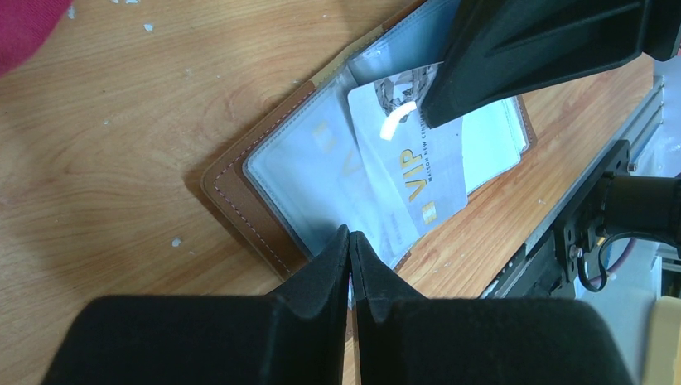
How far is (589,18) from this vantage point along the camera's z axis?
0.121 meters

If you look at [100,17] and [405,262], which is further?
[405,262]

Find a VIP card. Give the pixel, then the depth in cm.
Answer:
[411,175], 16.7 cm

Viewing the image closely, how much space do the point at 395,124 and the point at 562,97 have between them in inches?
8.90

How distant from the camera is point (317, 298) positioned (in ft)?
0.266

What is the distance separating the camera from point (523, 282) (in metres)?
0.286

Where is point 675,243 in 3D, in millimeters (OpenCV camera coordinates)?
(290, 44, 298)

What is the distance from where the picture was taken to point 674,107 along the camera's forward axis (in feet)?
1.735

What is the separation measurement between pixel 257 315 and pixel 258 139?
101 millimetres

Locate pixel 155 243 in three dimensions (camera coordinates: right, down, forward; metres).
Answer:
(-0.059, 0.016, 0.115)

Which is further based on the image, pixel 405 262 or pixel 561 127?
pixel 561 127

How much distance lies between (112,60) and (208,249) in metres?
0.064

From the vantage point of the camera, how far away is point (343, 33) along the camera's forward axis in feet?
0.496

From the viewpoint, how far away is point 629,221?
0.327 m

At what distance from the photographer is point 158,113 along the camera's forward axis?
11.1 centimetres

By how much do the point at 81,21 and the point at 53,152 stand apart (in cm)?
3.6

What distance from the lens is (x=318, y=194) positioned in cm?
14.1

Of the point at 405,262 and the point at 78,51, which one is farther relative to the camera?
the point at 405,262
